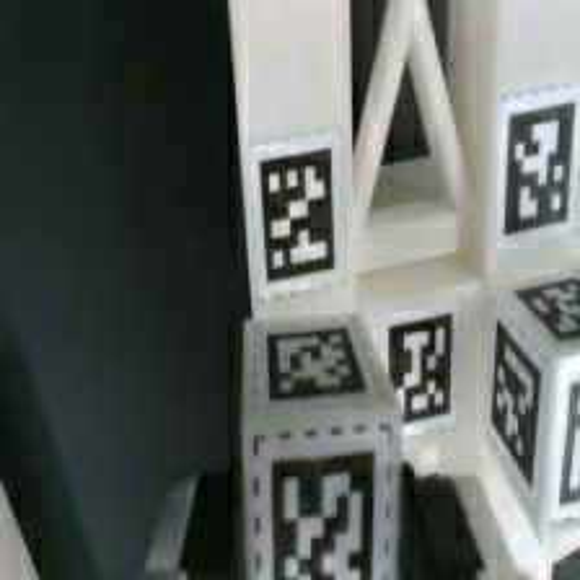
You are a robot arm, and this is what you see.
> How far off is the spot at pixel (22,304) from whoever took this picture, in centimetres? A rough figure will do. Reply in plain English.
The z-distance from the camera to the spot at pixel (22,304) is 21 cm.
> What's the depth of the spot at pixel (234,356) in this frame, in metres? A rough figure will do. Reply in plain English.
From the viewpoint of this photo, the spot at pixel (234,356) is 0.23 m away.
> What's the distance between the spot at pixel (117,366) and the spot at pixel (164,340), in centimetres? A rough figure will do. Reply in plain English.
The distance of the spot at pixel (117,366) from the spot at pixel (164,340) is about 3 cm.
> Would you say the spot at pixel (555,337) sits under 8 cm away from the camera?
no
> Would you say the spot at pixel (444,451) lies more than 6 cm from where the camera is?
yes
